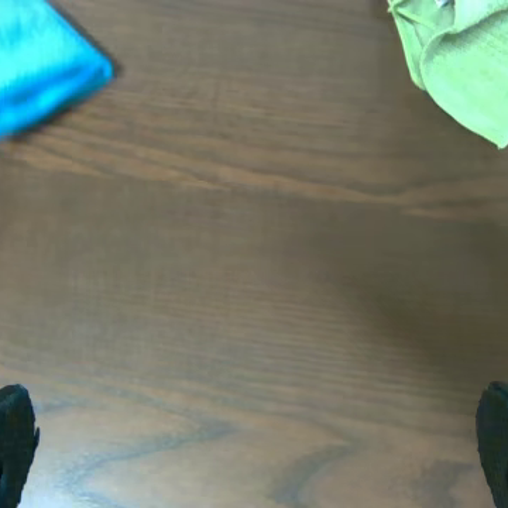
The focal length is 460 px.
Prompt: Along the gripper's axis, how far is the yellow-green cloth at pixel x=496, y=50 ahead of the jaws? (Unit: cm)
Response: 34 centimeters

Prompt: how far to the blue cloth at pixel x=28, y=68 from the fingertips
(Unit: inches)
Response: 15 inches

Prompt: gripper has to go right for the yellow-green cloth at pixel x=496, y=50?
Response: yep

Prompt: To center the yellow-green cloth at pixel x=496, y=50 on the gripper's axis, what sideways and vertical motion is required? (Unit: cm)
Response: 20 centimeters right, 7 centimeters up

